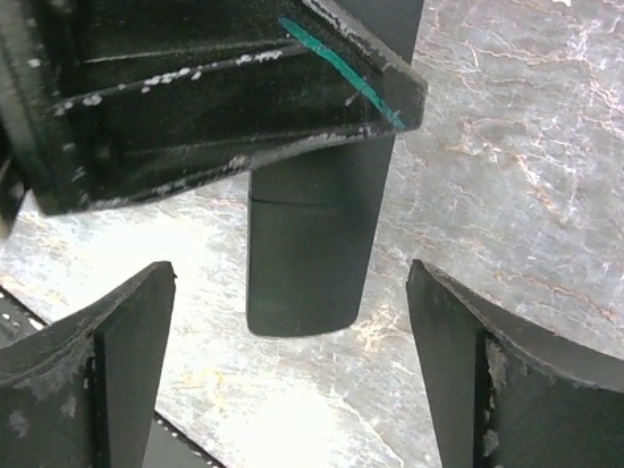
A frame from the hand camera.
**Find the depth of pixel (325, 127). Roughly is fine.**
12 cm

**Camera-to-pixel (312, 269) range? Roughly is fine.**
16 cm

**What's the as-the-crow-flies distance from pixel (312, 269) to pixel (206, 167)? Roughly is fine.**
6 cm

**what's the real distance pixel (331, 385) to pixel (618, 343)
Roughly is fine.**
17 cm

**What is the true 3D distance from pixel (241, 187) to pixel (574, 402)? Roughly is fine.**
27 cm

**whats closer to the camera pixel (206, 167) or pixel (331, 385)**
Pixel (206, 167)

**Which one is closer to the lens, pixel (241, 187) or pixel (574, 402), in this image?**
Pixel (574, 402)

